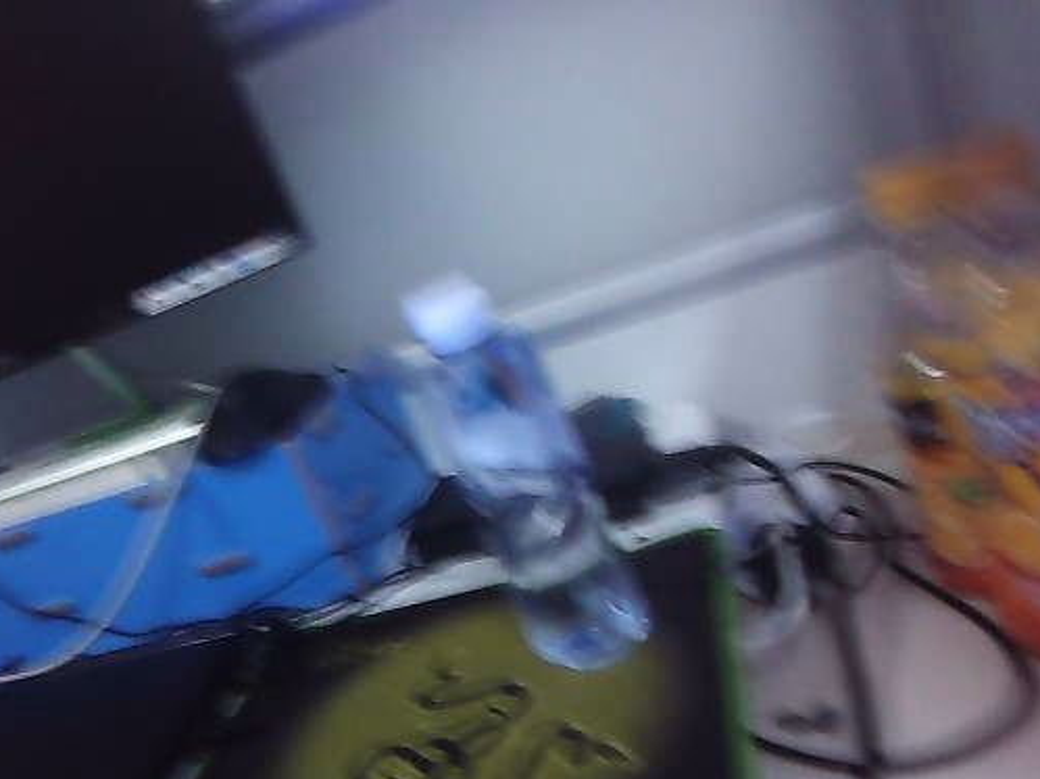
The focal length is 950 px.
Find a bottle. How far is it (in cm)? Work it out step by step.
Pixel: (528, 480)
Endpoints: (425, 287), (614, 663)
Span in pixels = sqrt((614 - 425)^2 + (663 - 287)^2) = 421 px
Real span: about 19.2 cm
Distance = focal length * real span / span in pixels = 950 * 19.2 / 421 = 43.3 cm
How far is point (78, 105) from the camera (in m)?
0.64
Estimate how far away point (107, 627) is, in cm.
69.6
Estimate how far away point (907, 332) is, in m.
0.44
